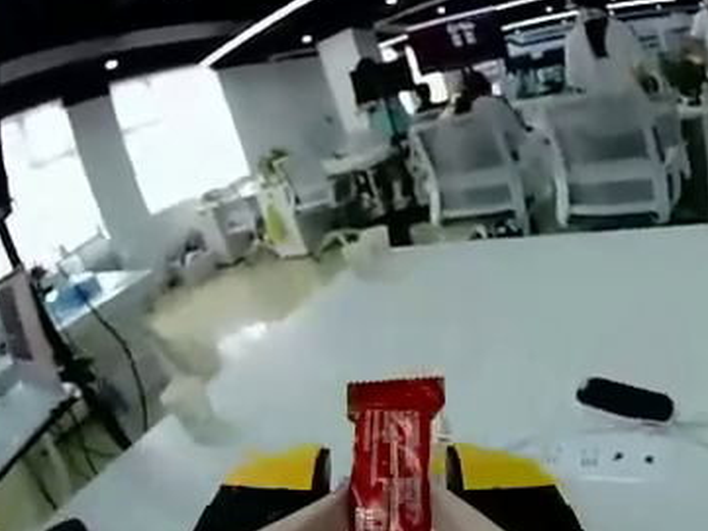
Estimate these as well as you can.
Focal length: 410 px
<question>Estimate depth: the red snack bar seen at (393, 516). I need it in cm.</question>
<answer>Approx. 9.0 cm</answer>
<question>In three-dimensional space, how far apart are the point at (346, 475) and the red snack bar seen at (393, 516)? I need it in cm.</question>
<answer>Approx. 38.8 cm</answer>
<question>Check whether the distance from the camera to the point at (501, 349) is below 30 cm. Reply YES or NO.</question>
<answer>NO</answer>
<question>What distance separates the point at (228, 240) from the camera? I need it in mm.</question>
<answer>Approx. 4461 mm</answer>
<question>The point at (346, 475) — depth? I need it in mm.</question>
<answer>Approx. 434 mm</answer>
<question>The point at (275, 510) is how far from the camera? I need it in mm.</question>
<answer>Approx. 73 mm</answer>
